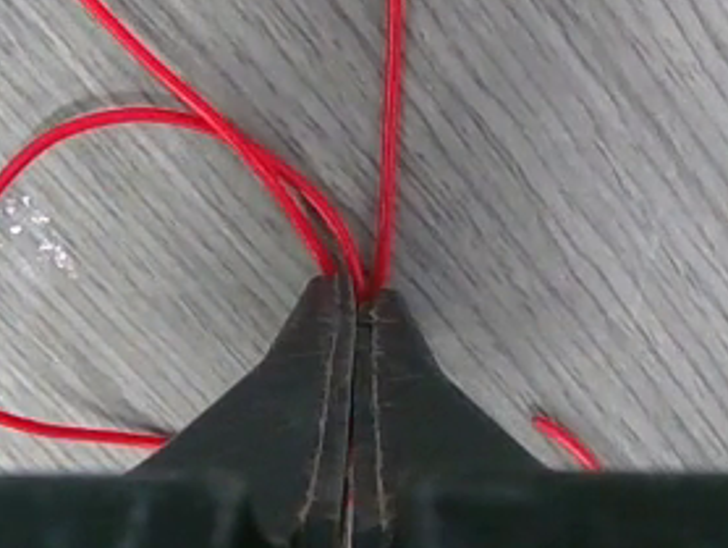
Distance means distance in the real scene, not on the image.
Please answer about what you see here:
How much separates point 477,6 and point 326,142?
2.8cm

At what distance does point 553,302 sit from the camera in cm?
15.2

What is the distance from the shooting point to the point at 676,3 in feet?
0.437

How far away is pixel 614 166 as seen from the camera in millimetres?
143

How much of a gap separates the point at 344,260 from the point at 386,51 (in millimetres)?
31

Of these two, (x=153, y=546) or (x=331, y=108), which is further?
(x=331, y=108)

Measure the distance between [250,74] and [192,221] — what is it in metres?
0.023

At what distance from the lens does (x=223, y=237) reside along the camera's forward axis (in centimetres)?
14.8

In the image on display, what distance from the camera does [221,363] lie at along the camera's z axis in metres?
0.156

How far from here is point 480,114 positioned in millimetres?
140

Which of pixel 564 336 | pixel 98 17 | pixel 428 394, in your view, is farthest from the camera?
pixel 564 336

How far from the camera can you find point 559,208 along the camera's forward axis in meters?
0.145

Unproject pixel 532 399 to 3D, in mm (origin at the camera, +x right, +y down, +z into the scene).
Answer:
(26, 19, 159)

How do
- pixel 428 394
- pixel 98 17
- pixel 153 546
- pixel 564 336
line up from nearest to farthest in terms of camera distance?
pixel 153 546 → pixel 428 394 → pixel 98 17 → pixel 564 336

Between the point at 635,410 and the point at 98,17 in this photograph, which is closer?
the point at 98,17

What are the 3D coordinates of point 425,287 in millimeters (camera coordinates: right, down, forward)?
(9, 2, 151)

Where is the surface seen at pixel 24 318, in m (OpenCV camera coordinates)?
(-0.050, 0.006, 0.153)

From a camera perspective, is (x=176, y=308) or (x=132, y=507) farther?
(x=176, y=308)

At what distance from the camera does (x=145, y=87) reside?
139mm

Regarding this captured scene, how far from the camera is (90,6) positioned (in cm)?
13.3

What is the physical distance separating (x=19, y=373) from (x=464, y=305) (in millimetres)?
68
